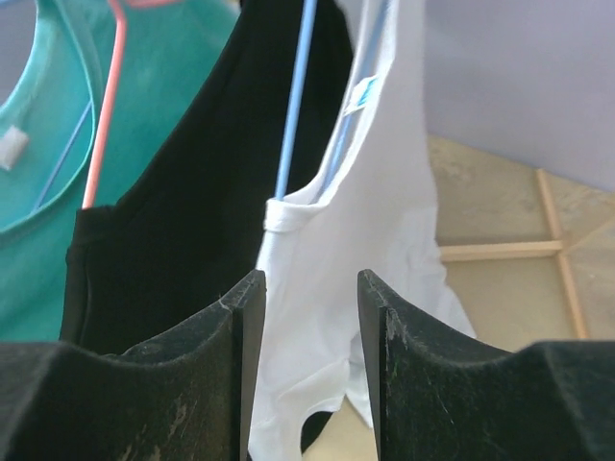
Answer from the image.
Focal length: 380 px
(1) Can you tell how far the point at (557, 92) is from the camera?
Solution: I'd say 498 mm.
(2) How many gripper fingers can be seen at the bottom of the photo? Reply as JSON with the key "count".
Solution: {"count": 2}
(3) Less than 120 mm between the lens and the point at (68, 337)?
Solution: No.
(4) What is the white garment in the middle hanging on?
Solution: A blue hanger
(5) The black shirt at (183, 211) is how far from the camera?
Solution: About 230 mm from the camera.
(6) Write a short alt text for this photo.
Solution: A robot gripper reaches towards clothes on hangers.
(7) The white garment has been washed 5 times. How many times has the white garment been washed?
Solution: The white garment has been washed 5 times.
